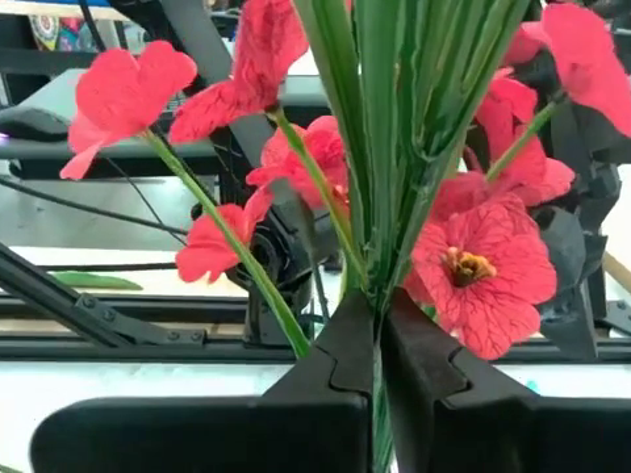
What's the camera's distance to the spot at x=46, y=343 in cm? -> 37.6 centimeters or so.
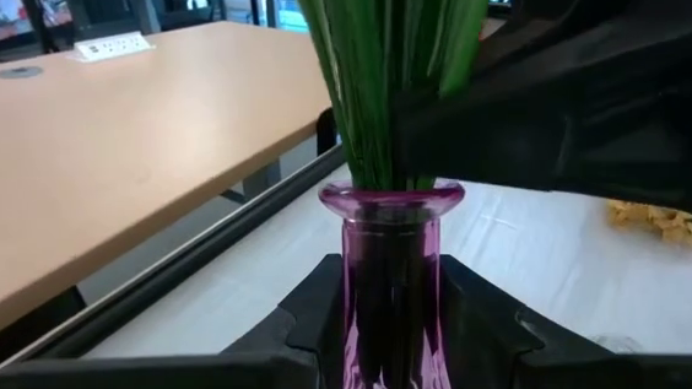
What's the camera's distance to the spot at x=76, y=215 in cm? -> 40.9 centimeters or so.
